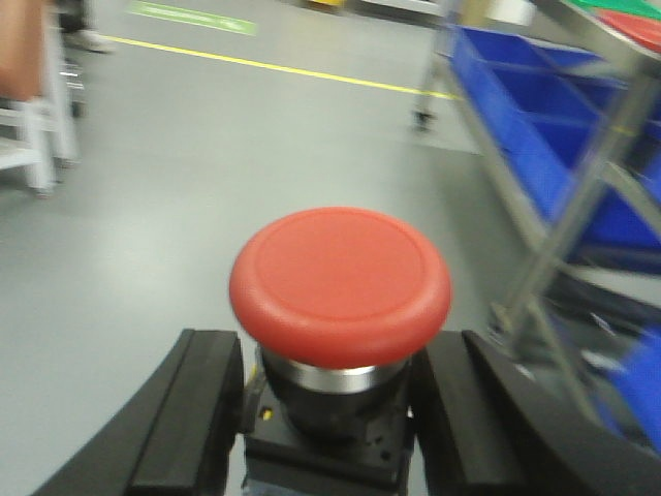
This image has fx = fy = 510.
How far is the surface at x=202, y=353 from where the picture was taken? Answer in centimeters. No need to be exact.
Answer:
approximately 11 centimeters
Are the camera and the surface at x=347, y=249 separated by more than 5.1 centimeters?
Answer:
yes
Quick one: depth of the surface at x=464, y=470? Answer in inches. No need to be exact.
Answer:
approximately 3 inches
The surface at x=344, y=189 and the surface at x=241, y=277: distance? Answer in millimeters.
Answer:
approximately 2022 millimeters
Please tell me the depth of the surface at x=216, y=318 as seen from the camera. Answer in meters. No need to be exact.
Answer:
approximately 1.44 meters
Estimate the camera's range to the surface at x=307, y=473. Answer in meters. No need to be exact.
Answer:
approximately 0.12 meters
